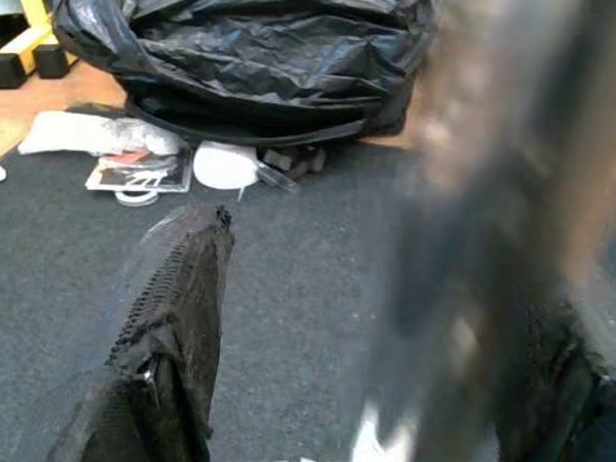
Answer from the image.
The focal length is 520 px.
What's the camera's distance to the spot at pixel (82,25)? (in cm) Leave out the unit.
60.1

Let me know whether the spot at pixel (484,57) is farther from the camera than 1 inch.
Yep.

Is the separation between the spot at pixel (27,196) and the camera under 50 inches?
Yep.

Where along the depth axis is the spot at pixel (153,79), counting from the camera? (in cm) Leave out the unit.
61.8

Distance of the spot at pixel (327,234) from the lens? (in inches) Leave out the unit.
23.9

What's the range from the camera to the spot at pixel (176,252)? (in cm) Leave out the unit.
7.8

